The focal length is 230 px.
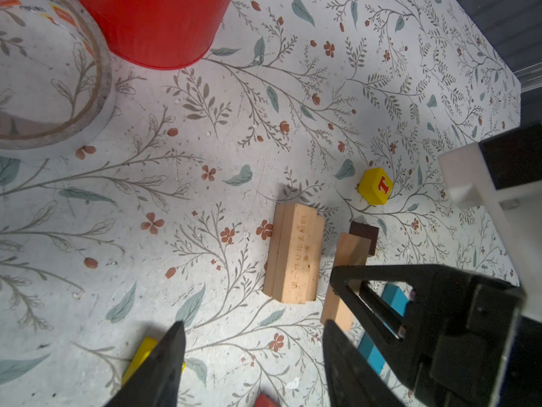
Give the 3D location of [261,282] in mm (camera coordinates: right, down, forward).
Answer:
(-9, 66, 202)

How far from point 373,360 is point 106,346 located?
0.257 m

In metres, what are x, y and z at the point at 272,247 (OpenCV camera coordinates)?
(0.000, 0.036, 0.203)

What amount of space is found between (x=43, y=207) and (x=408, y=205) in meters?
0.381

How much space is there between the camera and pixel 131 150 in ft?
0.495

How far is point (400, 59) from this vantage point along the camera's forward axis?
333 mm

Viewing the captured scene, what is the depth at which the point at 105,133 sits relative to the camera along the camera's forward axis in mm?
143

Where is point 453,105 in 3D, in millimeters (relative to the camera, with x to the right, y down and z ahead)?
(304, -153, 410)

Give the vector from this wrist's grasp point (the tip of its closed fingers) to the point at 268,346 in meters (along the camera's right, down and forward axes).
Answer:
(0.005, 0.068, 0.110)

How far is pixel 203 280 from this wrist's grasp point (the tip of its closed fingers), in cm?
9.3

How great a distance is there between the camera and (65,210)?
131 mm

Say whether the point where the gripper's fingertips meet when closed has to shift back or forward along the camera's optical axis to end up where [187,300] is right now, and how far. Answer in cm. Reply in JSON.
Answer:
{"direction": "forward", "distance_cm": 7.4}

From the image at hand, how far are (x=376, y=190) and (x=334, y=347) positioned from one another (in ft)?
0.690

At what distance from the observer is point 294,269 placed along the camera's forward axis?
18.6 cm

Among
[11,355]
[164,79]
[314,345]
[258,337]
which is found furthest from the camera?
[314,345]

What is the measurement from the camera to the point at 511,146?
134 mm

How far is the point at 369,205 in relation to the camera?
0.937 feet

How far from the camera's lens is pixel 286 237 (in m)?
0.191

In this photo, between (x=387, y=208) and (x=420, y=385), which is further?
(x=387, y=208)

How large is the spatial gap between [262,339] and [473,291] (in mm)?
151

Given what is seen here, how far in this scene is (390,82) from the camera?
317 millimetres

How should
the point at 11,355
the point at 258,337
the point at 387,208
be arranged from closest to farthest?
the point at 11,355 < the point at 258,337 < the point at 387,208

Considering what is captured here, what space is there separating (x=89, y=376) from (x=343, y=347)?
0.159 metres

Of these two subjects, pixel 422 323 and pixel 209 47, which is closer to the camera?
pixel 422 323

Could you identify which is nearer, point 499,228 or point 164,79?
point 499,228

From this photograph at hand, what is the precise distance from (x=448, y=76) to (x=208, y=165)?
443mm

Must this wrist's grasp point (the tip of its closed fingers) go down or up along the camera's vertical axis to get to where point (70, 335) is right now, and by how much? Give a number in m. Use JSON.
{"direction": "down", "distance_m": 0.024}
